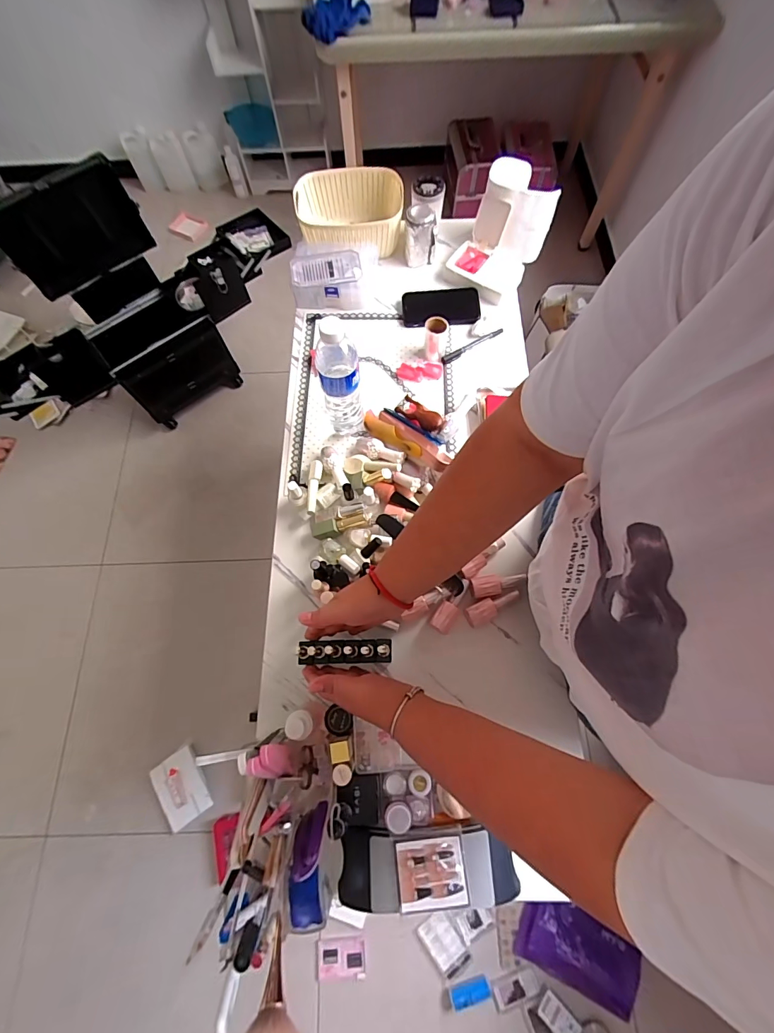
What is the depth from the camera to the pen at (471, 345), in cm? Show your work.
Edges: (441, 363), (500, 328)
True size across the view ≈ 13.0 cm
Size in pixels = √((500 − 441)² + (363 − 328)²) = 69 px
Focal length ≈ 410 px
Depth = focal length × true size ÷ size in pixels = 410 × 13.0 ÷ 69 = 77.2 cm
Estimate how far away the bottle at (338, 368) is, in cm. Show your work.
Edges: (330, 316), (346, 434)
True size across the view ≈ 18.5 cm
Size in pixels = √((346 − 330)² + (434 − 316)²) = 119 px
Depth = focal length × true size ÷ size in pixels = 410 × 18.5 ÷ 119 = 63.7 cm
